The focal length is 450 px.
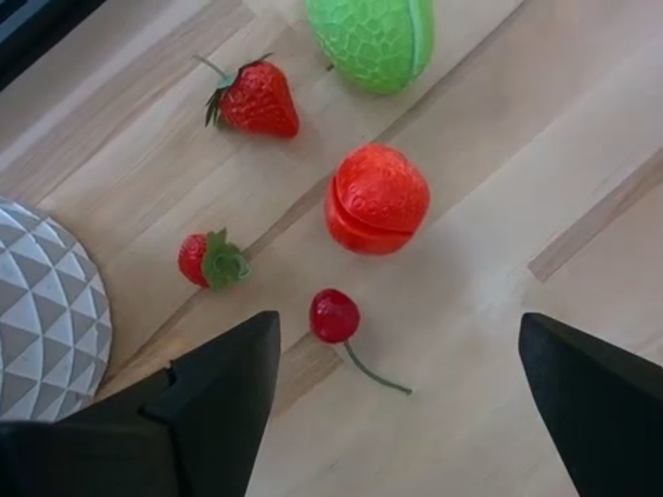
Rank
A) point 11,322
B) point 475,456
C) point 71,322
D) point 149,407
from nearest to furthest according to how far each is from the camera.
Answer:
1. point 149,407
2. point 11,322
3. point 71,322
4. point 475,456

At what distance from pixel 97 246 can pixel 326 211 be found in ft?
0.386

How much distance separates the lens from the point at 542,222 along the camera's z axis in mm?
207

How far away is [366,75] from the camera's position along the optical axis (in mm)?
187

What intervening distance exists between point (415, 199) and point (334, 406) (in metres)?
0.106

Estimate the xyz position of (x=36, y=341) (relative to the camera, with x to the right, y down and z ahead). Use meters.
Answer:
(-0.105, 0.033, 0.165)

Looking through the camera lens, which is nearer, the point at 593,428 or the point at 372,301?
the point at 593,428

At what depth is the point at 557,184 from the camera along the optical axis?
0.678ft

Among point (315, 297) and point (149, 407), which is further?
point (315, 297)

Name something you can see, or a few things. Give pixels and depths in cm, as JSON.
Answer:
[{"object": "red ball", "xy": [379, 200], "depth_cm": 17.3}, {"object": "cherry", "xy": [334, 316], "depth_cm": 19.5}]

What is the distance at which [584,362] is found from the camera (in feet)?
0.251

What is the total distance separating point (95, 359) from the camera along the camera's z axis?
8.00 inches

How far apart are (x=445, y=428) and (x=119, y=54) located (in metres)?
0.238

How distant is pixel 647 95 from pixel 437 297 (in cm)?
14.0

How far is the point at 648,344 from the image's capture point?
8.00 inches

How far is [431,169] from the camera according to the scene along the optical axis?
0.211 m

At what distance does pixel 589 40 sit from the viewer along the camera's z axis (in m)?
0.206

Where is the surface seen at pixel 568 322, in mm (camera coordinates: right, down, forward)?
(114, 35, 206)
